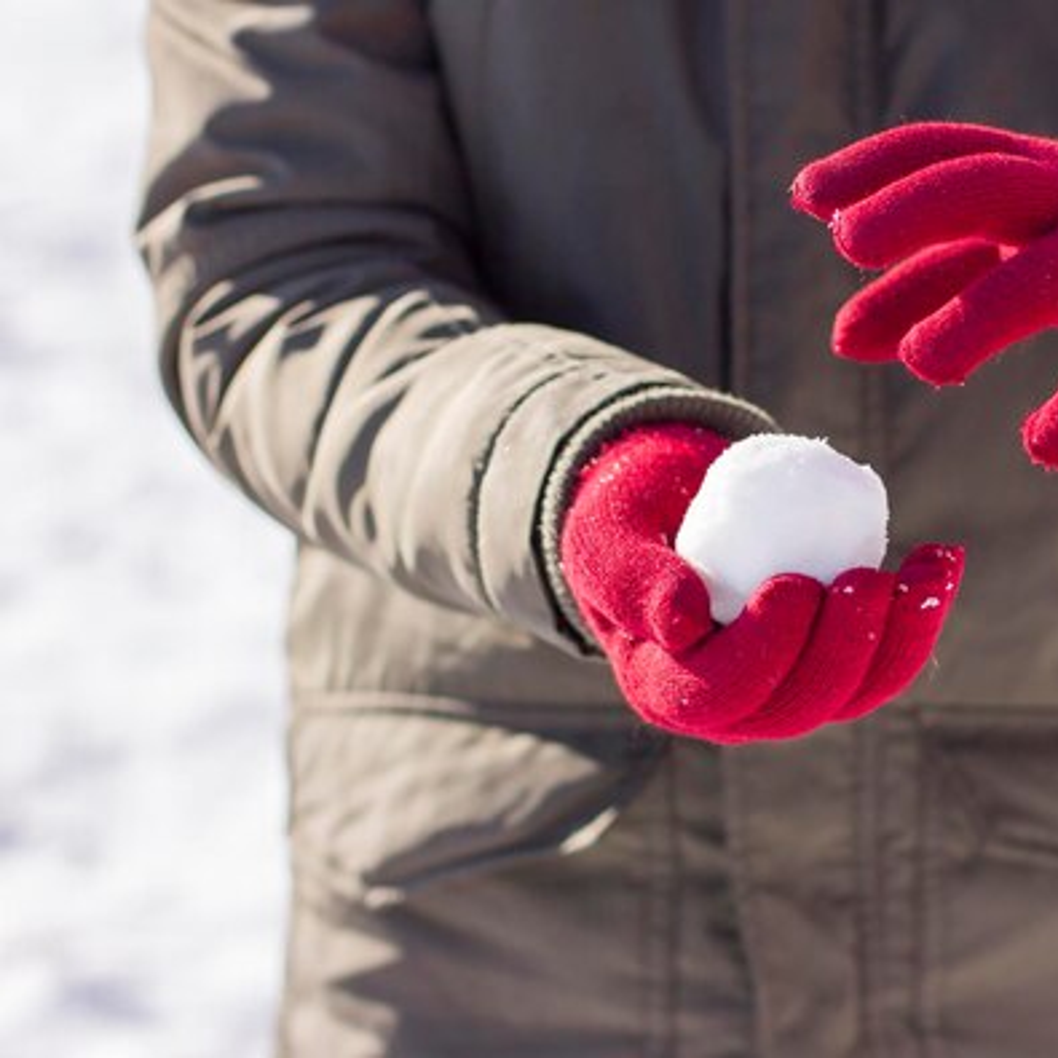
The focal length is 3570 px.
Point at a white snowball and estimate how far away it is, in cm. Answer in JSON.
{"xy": [780, 518], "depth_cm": 112.4}
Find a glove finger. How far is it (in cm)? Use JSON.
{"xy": [890, 162], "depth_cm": 113.9}
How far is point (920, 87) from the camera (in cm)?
136.9
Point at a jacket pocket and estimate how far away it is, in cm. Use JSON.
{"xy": [451, 794], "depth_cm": 138.7}
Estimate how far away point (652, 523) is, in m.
1.168
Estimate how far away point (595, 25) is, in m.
1.377
